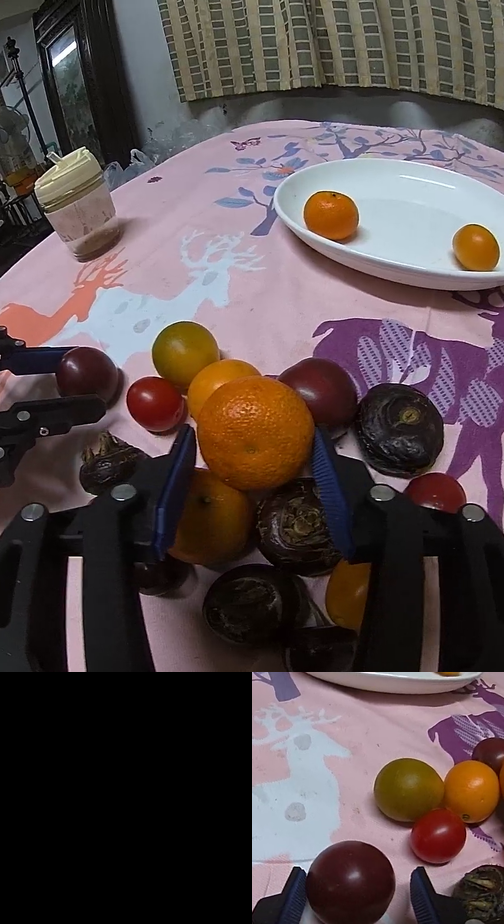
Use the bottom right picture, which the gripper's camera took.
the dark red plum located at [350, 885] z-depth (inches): 4
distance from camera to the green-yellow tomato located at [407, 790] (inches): 6
